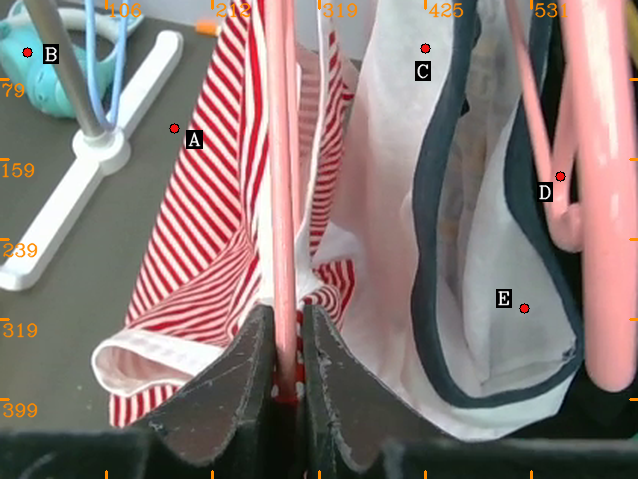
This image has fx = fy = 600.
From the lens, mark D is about 15 centimetres away.
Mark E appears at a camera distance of 32 centimetres.
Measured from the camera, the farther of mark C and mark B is mark B.
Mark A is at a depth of 69 centimetres.
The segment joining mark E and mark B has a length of 60 centimetres.
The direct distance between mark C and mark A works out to 51 centimetres.
